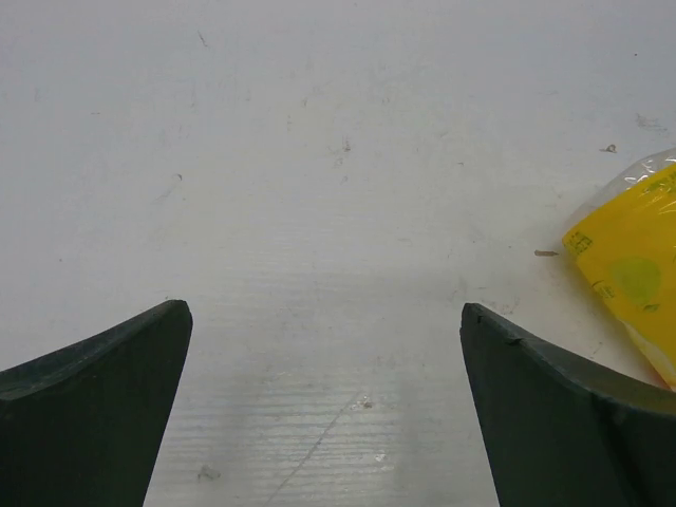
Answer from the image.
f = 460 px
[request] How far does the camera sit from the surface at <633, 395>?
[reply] 7.5cm
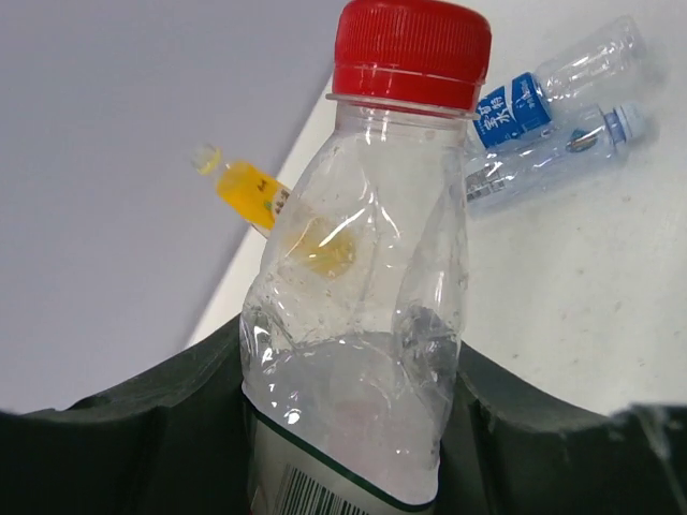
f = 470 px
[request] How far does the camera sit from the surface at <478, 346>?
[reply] 43.0cm
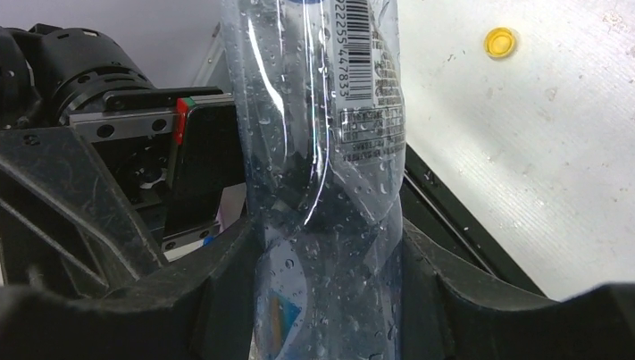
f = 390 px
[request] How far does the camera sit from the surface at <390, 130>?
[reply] 10.7cm
